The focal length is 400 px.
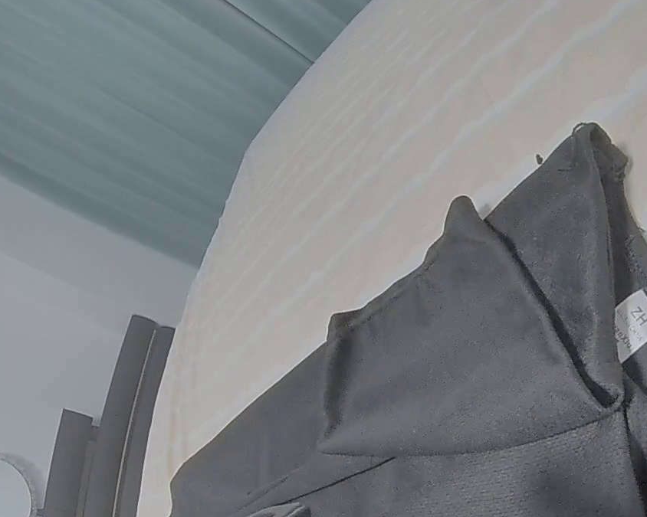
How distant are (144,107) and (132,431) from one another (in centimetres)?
161.8

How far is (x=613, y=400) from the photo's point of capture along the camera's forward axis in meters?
0.10

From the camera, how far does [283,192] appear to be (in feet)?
2.23

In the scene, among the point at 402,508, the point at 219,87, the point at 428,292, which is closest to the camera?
the point at 402,508

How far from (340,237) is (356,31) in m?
0.84

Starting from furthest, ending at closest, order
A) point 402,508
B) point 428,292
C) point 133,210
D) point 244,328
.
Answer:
point 133,210
point 244,328
point 428,292
point 402,508

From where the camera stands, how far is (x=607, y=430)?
9.4cm

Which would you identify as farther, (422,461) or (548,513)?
(422,461)

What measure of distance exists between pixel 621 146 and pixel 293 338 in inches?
12.18

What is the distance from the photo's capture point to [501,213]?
0.610ft

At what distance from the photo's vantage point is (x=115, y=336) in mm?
2346

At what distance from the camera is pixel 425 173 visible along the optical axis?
296mm

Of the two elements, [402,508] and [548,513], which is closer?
[548,513]

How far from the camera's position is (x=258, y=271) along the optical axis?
1.928 feet

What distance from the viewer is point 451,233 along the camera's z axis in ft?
0.68

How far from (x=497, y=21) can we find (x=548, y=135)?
0.20 metres

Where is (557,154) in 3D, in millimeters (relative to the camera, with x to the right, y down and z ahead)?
(101, -51, 157)

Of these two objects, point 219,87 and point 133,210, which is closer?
point 219,87

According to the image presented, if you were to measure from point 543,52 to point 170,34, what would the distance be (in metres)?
1.81

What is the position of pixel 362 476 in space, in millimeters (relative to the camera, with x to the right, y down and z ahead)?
(15, 118, 202)

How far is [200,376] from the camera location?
26.14 inches

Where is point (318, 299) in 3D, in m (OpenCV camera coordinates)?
(-0.005, 0.036, 0.364)

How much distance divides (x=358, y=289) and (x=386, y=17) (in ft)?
2.28
